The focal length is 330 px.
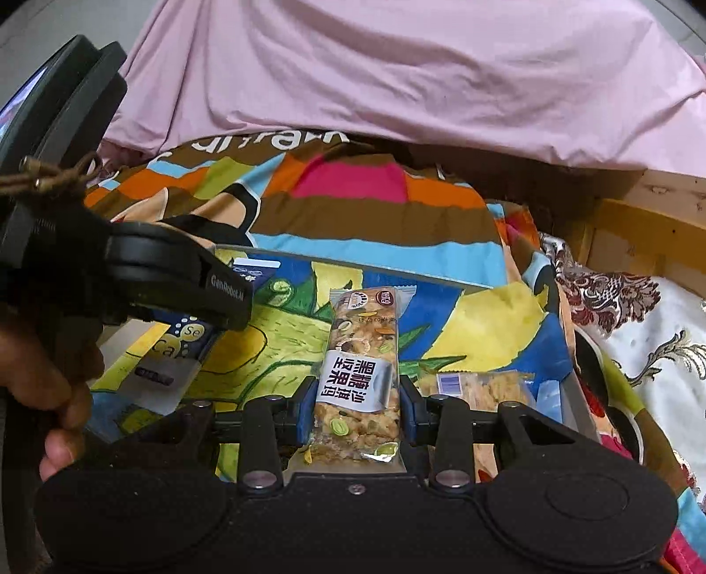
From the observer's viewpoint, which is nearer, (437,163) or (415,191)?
(415,191)

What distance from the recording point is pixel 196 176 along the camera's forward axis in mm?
404

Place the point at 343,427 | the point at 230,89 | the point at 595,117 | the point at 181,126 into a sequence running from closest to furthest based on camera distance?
the point at 343,427 → the point at 595,117 → the point at 230,89 → the point at 181,126

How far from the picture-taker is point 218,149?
18.90 inches

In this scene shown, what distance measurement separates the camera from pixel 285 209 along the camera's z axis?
1.280 feet

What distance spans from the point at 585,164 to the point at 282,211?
45.5cm

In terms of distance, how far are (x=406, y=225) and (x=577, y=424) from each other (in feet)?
0.940

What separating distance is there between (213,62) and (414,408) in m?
0.841

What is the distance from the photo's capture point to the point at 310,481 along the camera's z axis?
2.23 inches

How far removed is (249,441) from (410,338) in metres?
0.219

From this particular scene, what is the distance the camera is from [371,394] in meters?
0.120

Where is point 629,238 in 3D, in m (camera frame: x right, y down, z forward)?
(0.405, -0.098, 0.359)

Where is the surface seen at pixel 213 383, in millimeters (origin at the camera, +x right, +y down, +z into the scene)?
(-102, 56, 216)

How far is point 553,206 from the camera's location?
572mm

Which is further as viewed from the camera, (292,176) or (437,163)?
(437,163)

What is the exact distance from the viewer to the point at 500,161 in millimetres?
613

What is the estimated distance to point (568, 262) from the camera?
1.282ft

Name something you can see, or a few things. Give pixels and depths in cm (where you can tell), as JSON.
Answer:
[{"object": "blue sachet", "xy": [185, 345]}, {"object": "white floral cloth", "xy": [653, 336]}, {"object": "clear-wrapped nut bar", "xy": [364, 371]}, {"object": "tray", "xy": [397, 272], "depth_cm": 31.4}]
